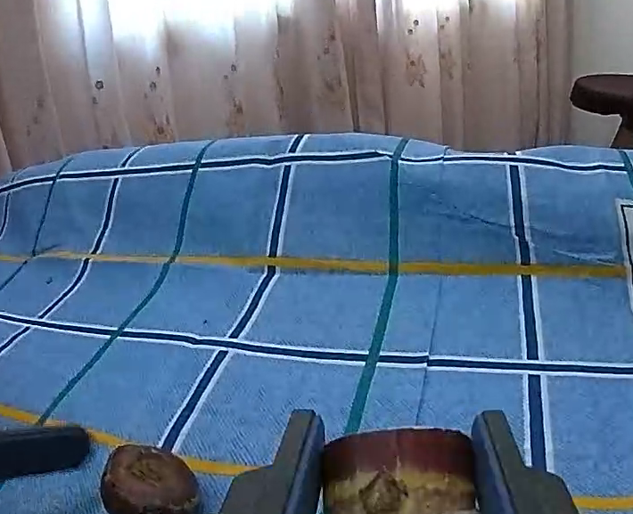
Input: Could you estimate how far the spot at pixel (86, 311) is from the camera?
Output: 34.2 cm
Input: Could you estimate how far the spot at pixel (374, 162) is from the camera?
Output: 35.1 cm
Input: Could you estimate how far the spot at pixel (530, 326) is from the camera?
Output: 26.1 cm
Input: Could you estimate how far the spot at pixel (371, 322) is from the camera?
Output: 28.4 cm
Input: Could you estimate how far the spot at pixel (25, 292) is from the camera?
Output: 37.8 cm
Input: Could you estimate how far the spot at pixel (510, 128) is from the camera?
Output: 197.7 cm
